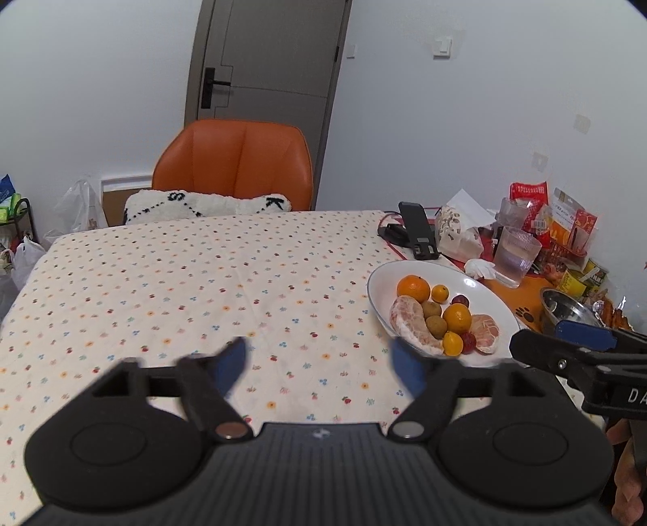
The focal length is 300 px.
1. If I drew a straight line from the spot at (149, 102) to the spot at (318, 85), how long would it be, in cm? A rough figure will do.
100 centimeters
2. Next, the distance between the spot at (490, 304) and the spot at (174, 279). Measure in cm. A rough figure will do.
43 centimeters
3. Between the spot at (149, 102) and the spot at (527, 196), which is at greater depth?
the spot at (149, 102)
